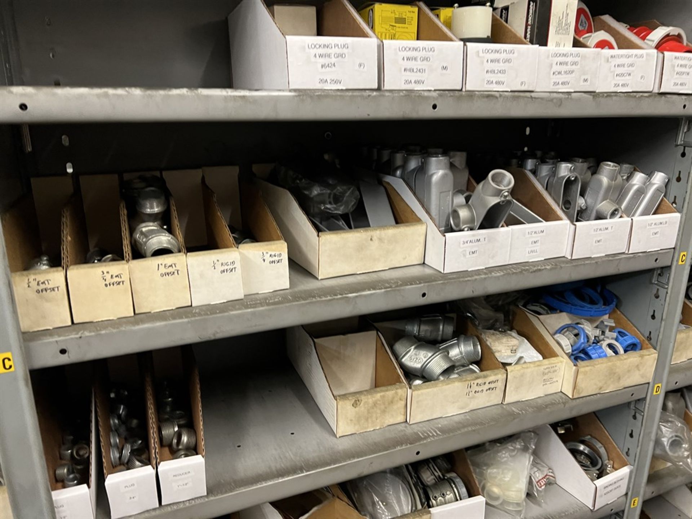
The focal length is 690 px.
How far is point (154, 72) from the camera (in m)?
1.07
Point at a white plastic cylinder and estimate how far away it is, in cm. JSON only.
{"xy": [472, 22], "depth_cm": 96.4}
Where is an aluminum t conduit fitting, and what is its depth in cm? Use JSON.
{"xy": [486, 203], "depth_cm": 98.2}
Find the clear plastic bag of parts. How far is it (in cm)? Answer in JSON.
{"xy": [319, 188], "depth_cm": 102.7}
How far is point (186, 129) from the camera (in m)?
1.11
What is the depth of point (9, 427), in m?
0.80
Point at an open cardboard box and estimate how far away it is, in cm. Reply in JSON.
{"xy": [346, 242], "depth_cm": 96.1}
